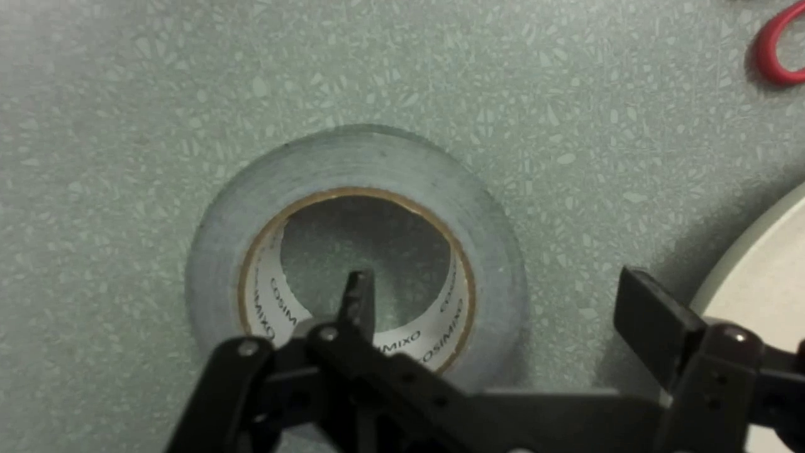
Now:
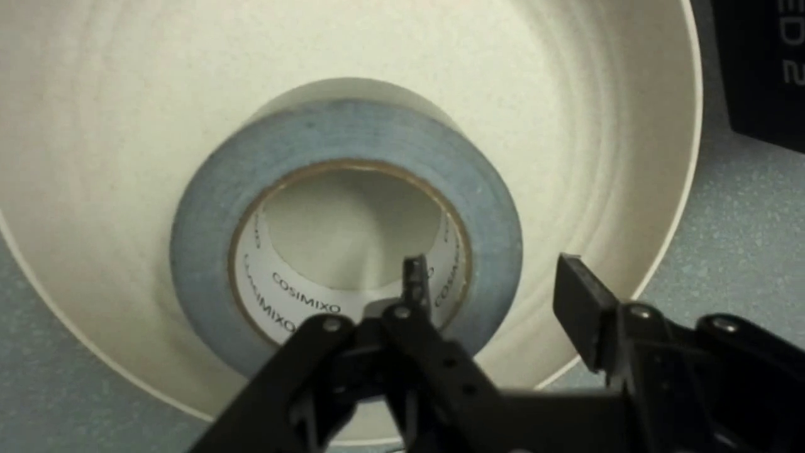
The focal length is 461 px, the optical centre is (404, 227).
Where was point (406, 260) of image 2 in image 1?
on the gripper
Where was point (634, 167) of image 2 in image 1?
out of view
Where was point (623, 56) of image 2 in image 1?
out of view
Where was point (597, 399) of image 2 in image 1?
on the gripper
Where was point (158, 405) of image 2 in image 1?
out of view
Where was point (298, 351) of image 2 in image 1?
on the gripper
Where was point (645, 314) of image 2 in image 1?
on the gripper
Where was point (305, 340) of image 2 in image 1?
on the gripper
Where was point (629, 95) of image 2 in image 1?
out of view
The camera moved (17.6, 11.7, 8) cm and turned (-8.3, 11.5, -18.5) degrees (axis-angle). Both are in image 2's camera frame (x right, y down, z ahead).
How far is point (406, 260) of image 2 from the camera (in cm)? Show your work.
Match in image 1: it moves with the camera, so can't triangulate
Depth by eye ≈ 16.2 cm
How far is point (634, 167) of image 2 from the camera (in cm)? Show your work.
Match in image 1: out of view, so can't triangulate
Depth by eye ≈ 17.4 cm
